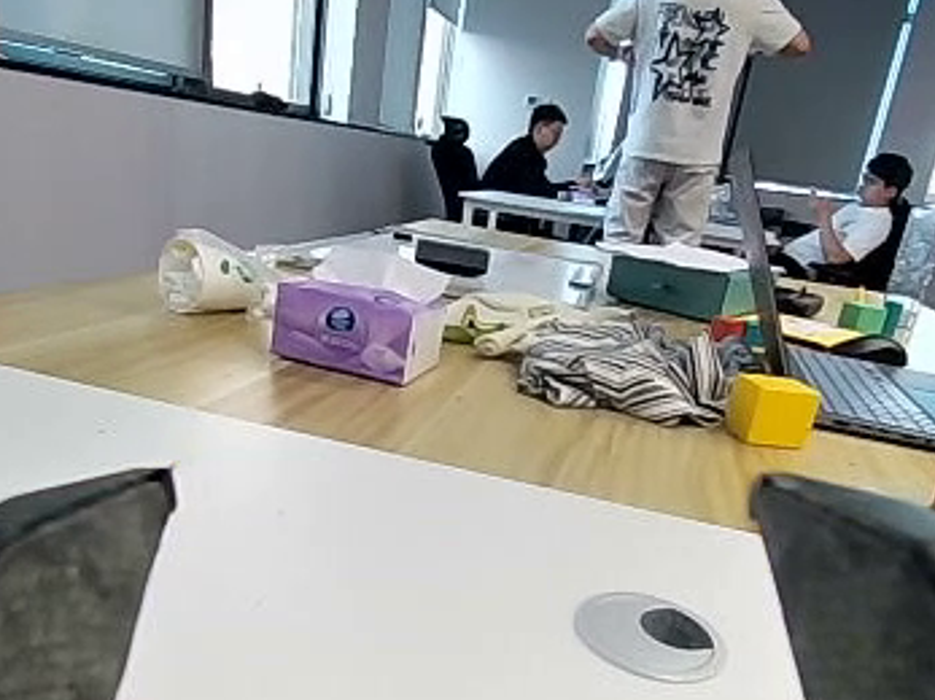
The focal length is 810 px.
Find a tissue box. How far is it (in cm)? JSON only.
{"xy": [367, 332], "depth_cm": 63.4}
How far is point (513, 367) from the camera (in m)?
0.707
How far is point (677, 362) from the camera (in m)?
0.676
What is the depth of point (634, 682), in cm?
27.8
